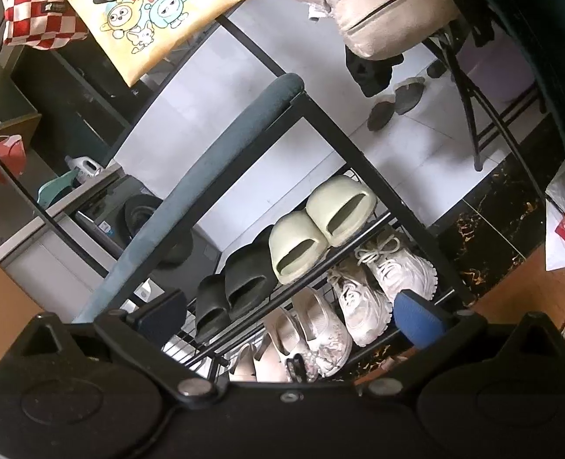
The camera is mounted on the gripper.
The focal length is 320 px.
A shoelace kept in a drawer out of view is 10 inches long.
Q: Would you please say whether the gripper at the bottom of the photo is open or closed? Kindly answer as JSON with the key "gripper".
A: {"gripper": "open"}
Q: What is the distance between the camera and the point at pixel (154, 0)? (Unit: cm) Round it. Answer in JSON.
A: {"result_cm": 49}
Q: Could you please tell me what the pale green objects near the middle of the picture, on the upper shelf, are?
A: They are a pair of slide slippers.
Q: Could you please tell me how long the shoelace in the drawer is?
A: The shoelace in the drawer is 10 inches long.
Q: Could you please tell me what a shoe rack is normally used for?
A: A shoe rack is normally used for storing shoes and keeping them tidy.
